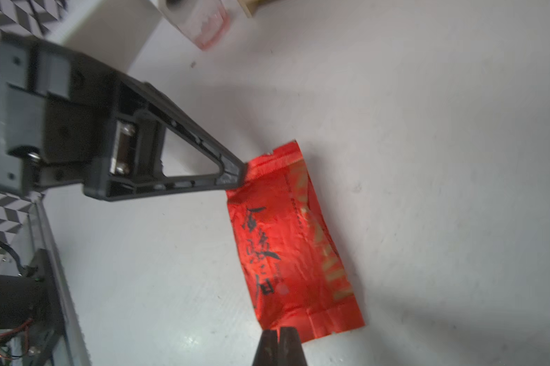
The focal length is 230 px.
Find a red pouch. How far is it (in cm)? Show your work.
Position in the image: (299, 287)
Endpoints: (242, 265), (328, 233)
Apparent span = √((328 − 242)² + (265 − 233)²) = 92 px
Actual span ≈ 5.6 cm
Distance from the camera = focal length × actual span / apparent span = 230 × 5.6 / 92 = 14.0 cm
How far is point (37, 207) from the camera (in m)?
0.430
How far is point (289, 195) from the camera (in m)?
0.146
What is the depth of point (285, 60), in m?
0.203
